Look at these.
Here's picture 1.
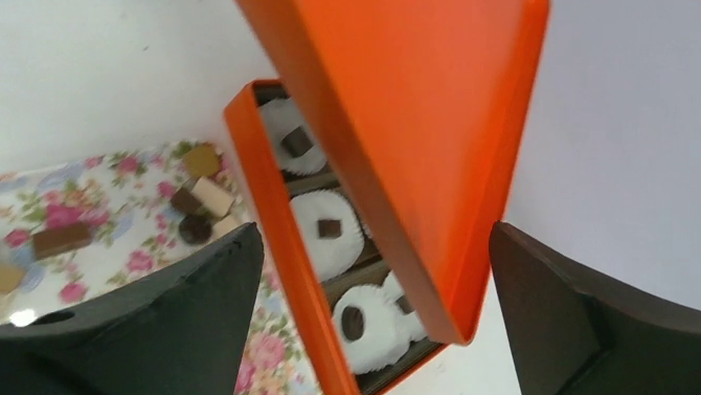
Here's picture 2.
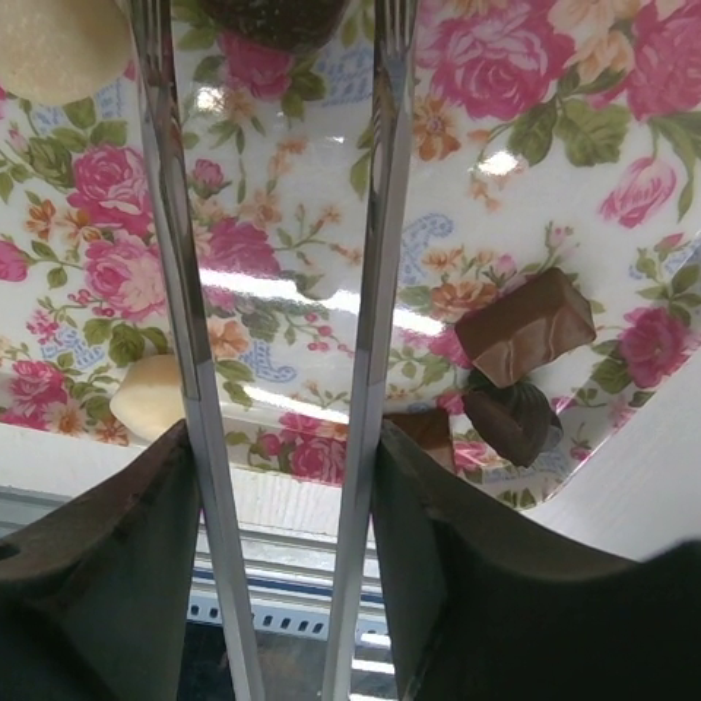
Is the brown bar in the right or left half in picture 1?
Left
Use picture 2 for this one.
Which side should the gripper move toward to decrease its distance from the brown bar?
Right
